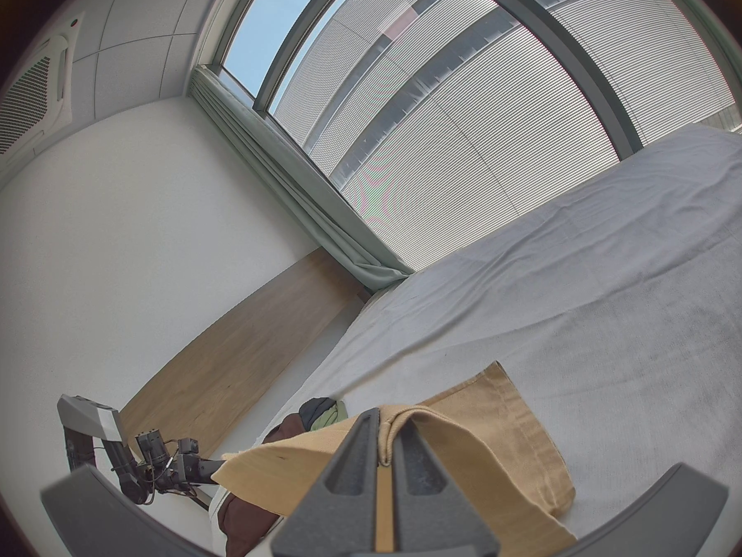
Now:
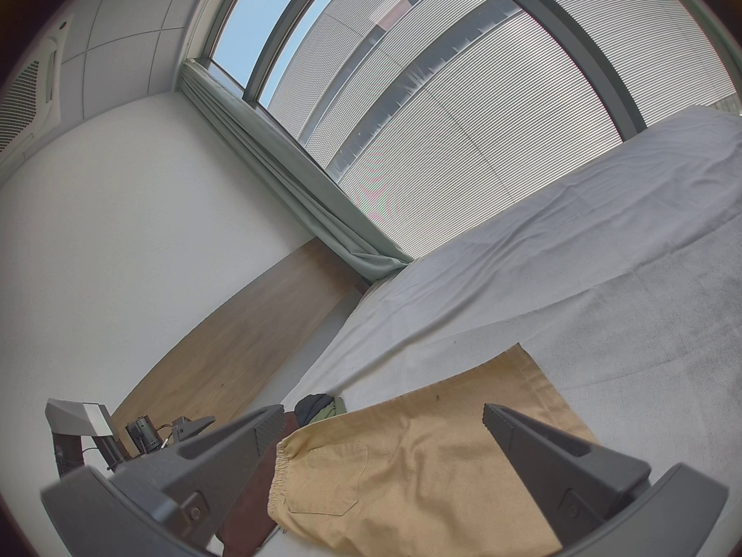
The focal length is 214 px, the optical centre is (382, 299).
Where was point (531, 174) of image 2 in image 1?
[528, 192]
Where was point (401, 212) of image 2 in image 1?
[403, 226]
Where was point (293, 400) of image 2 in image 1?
[297, 403]
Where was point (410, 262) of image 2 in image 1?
[410, 273]
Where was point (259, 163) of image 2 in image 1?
[268, 173]
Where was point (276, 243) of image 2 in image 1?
[282, 251]
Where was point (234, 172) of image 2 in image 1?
[243, 180]
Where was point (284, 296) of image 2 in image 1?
[290, 303]
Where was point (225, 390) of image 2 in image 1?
[231, 391]
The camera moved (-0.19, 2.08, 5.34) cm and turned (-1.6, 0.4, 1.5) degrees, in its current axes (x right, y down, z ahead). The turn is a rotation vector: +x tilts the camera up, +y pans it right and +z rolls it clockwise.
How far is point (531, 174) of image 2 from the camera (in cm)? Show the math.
Same point in image 1: (528, 192)
Lens distortion: too large to triangulate
Depth by eye ≈ 73.5 cm
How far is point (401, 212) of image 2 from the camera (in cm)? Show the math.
Same point in image 1: (403, 226)
Lens distortion: small
Corrected for the turn = (403, 226) rotated by (1.6, -0.4, -1.5) degrees = (400, 219)
Disparity in y = 219 − 212 = 7 px, too small to triangulate
Depth by eye ≈ 108.9 cm
